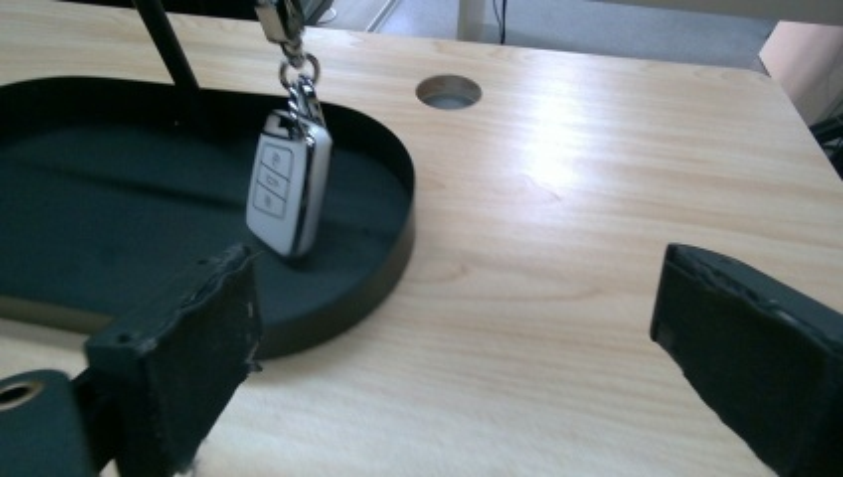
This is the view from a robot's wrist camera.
Query: What size is the key fob along its longest edge?
(A) 64 mm
(B) 139 mm
Result: (A) 64 mm
Query: What's the z-distance of the key fob from the camera?
(A) 195 mm
(B) 1512 mm
(C) 386 mm
(D) 763 mm
Result: (A) 195 mm
